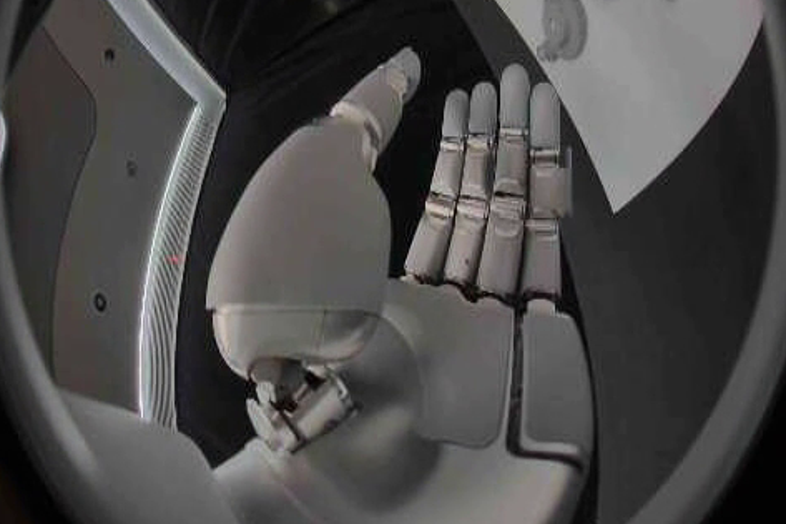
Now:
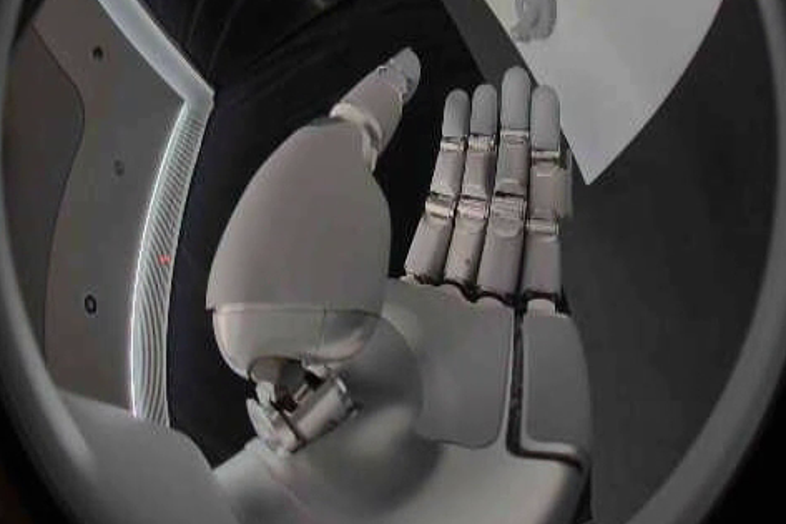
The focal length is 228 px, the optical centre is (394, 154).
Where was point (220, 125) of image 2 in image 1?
[232, 128]
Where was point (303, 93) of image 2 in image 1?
[315, 98]
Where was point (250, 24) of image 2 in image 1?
[262, 27]
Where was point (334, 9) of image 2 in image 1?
[347, 12]
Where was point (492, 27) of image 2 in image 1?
[513, 39]
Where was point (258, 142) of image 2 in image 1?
[270, 146]
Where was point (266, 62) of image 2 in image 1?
[278, 65]
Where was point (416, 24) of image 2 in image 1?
[430, 29]
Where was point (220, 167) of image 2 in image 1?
[231, 169]
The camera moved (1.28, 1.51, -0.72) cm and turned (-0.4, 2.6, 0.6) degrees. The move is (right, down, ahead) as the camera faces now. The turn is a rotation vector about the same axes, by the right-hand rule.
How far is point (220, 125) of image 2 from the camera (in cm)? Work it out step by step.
In image 1: (232, 128)
Lens distortion: too large to triangulate
Depth ≈ 127.9 cm
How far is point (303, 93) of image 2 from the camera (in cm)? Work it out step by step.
In image 1: (315, 98)
Lens distortion: too large to triangulate
Depth ≈ 102.5 cm
